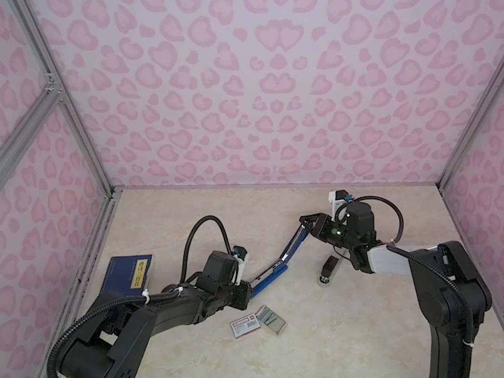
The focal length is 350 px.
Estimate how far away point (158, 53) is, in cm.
90.8
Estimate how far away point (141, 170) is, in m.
1.202
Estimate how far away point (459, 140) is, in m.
1.127
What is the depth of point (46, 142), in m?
0.930
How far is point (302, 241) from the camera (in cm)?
99.7
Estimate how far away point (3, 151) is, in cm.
75.0
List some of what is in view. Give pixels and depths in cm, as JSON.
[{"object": "red white staple box", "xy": [241, 327], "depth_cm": 89.9}, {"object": "silver staple tray", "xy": [265, 313], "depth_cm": 92.7}]
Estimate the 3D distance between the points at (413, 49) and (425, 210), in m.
0.522
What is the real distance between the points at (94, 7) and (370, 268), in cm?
88.2
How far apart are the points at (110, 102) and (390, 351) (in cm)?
101.3
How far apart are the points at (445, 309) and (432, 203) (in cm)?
74.5
